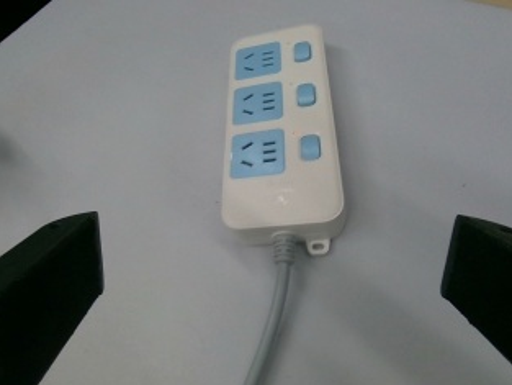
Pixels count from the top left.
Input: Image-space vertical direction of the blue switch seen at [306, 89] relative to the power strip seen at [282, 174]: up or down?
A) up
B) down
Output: A
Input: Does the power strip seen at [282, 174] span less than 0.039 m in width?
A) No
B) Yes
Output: A
